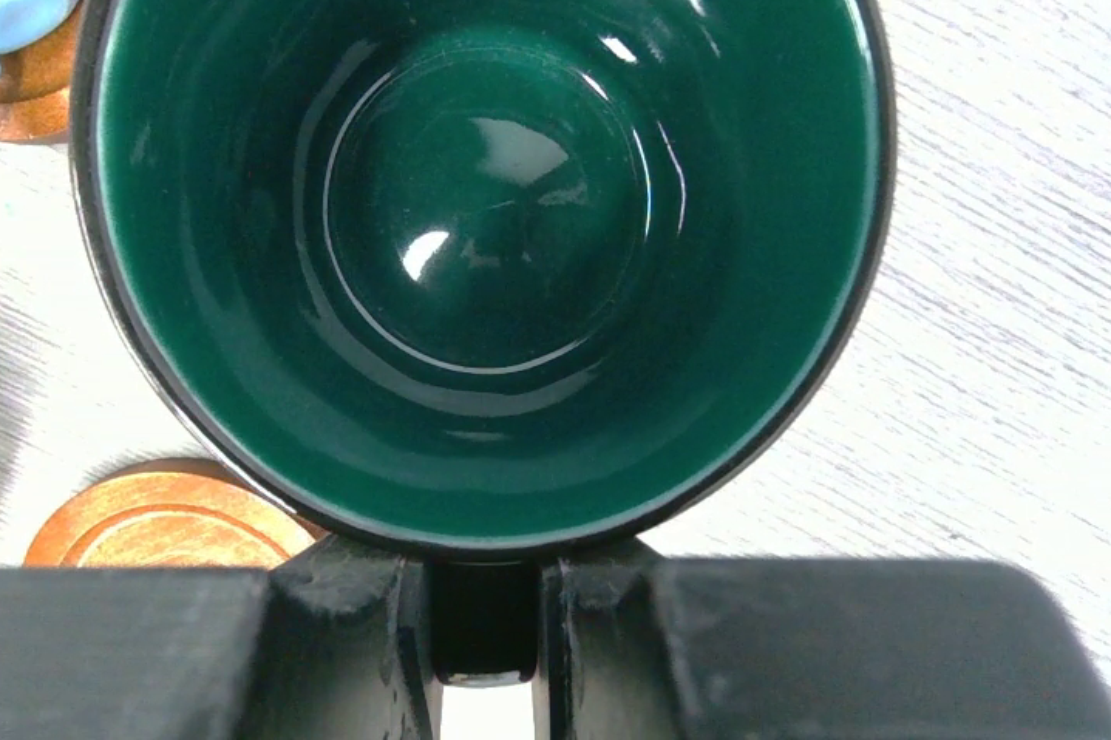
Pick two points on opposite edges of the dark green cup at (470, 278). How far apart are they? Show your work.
Real size ≈ 9.2 cm
Edges: (101, 278), (870, 278)
Size in pixels = 870 − 101 = 769 px
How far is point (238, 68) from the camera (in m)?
0.10
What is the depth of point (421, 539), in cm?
7.9
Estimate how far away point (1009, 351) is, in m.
0.19
